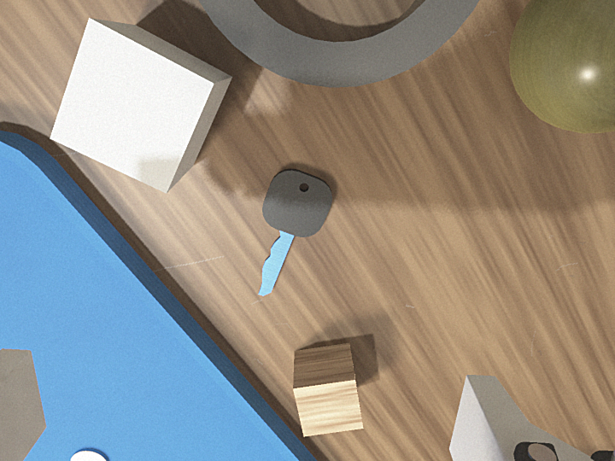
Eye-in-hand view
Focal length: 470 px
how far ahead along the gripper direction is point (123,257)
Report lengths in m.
0.096 m

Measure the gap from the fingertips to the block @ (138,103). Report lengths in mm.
99 mm

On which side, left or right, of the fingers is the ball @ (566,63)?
right

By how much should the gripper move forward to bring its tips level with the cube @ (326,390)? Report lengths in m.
0.080 m

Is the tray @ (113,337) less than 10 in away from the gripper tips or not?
yep

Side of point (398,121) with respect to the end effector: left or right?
right

